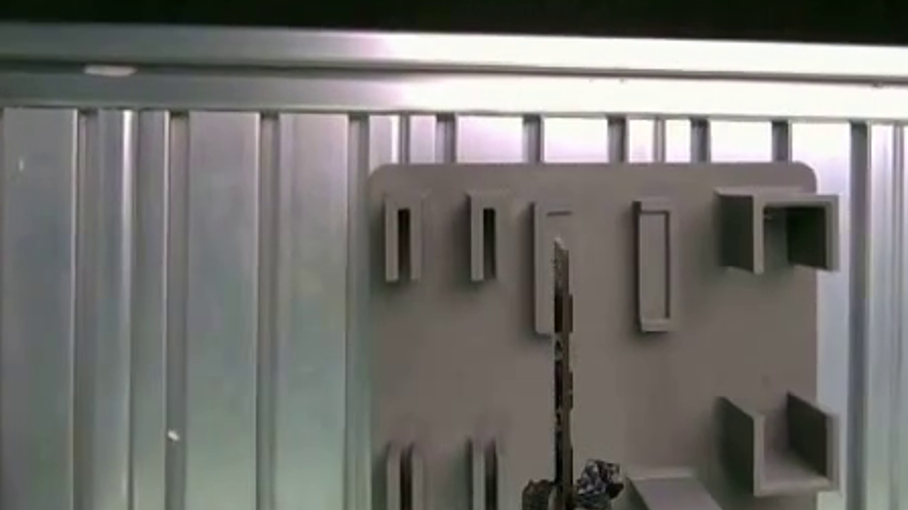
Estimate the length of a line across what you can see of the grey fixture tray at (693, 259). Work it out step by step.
Actual span: about 20.5 cm
Opposite edges: (373, 373), (816, 369)
Span in the image = sqrt((816 - 373)^2 + (373 - 369)^2) = 443 px
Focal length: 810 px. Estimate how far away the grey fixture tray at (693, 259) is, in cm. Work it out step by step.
Distance = focal length * actual span / span in the image = 810 * 20.5 / 443 = 37.5 cm
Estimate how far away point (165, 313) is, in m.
0.36
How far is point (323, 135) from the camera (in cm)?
36.3
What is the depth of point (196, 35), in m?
0.36
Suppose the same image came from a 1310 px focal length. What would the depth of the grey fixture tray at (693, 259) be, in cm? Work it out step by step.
Distance = focal length * actual span / span in the image = 1310 * 20.5 / 443 = 60.6 cm
